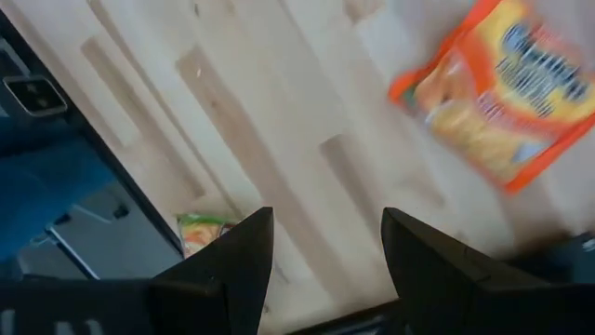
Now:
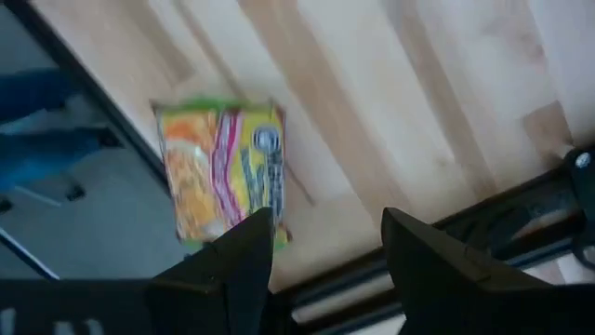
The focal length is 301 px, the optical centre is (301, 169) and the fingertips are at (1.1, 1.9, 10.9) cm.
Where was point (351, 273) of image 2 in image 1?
[327, 332]
